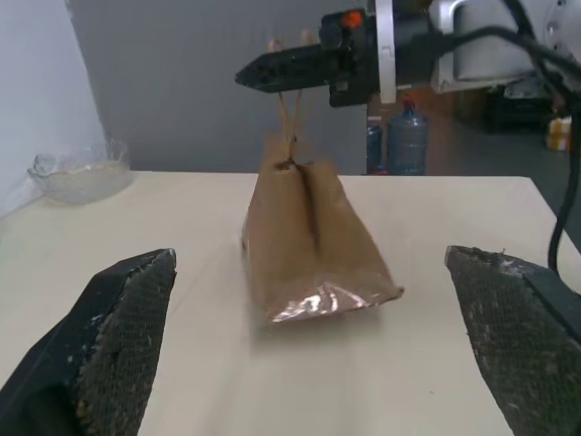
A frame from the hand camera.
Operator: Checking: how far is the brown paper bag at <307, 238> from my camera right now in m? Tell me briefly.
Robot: Estimated at 0.332 m.
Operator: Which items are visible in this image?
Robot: A brown bag, a clear bowl, a pale table, a large blue bottle, a robotic arm and dark gripper fingers are visible.
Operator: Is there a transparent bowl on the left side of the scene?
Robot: Yes, a transparent bowl is on the left side.
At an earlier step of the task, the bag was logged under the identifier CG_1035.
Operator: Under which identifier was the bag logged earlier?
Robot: Identifier CG_1035.
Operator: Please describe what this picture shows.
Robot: A brown paper bag hangs by its handles from a dark robotic gripper above a pale tabletop, with a clear bowl to the left and the dark fingers of another gripper at the lower edges.
